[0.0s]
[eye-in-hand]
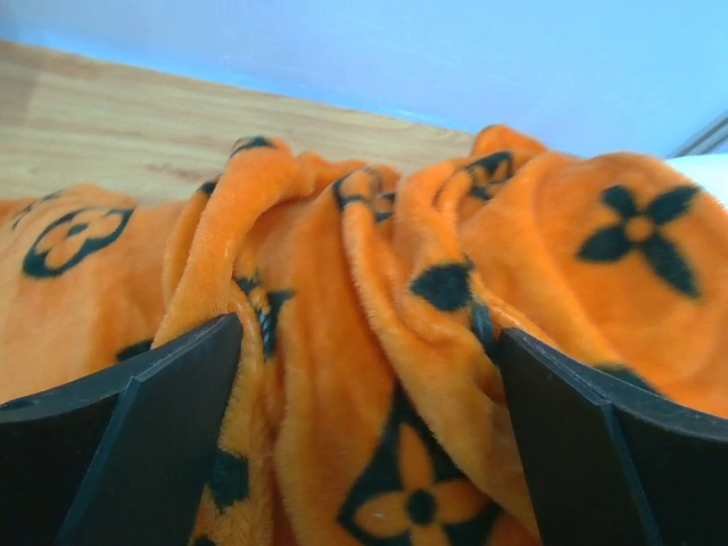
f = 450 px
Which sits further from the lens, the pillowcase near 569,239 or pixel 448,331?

the pillowcase near 569,239

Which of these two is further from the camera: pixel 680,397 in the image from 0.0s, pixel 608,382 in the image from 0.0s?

pixel 680,397 in the image from 0.0s

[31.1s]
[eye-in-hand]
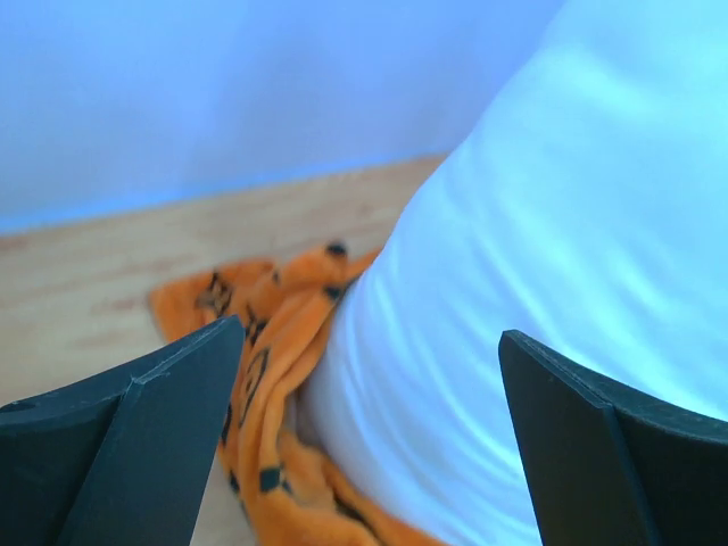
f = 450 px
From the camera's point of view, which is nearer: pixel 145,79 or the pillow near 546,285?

the pillow near 546,285

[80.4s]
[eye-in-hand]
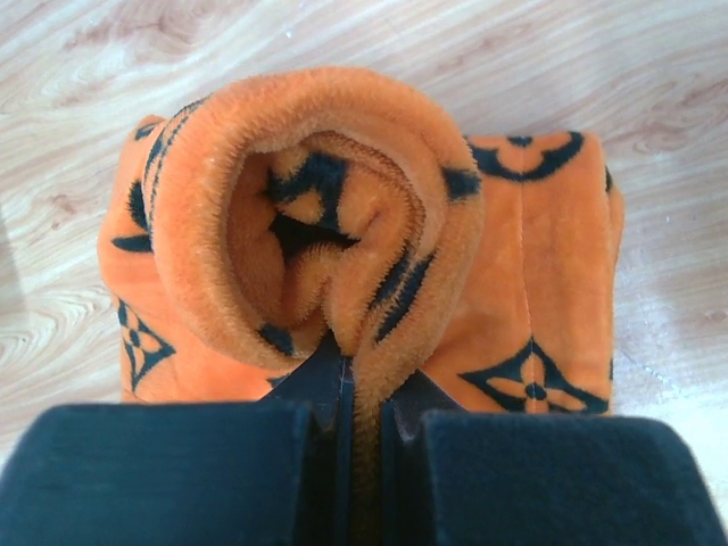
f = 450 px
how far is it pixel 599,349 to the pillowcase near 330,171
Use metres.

roughly 0.159 metres

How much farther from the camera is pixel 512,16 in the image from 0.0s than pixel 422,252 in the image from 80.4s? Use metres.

0.384 metres

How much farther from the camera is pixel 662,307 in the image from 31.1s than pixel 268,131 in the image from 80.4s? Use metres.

0.113 metres

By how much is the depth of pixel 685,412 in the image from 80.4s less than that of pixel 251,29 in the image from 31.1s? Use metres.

0.214 metres

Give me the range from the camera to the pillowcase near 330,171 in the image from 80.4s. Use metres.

roughly 0.106 metres

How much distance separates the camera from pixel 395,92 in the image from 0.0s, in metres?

roughly 0.548 metres

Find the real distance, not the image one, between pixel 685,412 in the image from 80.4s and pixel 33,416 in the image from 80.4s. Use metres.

roughly 0.489 metres

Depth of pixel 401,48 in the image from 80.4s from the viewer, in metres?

roughly 0.265 metres

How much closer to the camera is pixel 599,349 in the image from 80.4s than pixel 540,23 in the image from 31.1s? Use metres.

0.426 metres

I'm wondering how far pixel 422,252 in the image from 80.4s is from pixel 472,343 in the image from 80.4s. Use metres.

roughly 0.134 metres

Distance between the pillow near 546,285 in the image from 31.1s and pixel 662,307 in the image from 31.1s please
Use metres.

roughly 0.054 metres

